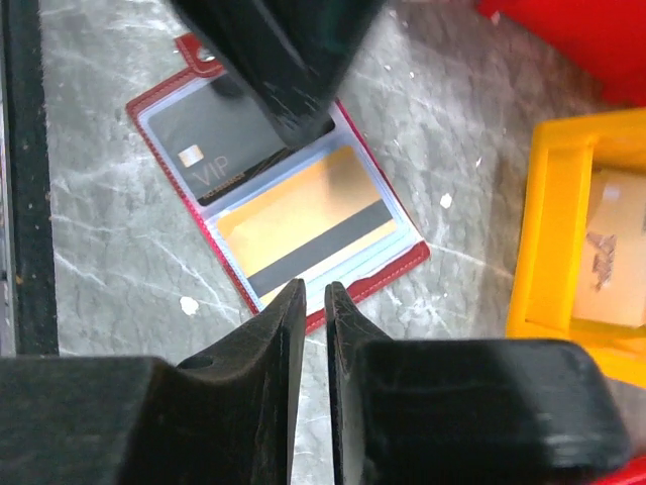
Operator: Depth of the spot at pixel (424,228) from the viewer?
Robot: Close to 0.233 meters.
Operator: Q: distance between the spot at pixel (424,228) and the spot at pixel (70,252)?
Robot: It's about 0.200 meters.
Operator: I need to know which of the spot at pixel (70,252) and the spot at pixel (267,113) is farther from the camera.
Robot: The spot at pixel (70,252) sits farther back.
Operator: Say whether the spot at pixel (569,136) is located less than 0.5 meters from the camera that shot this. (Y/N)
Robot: Y
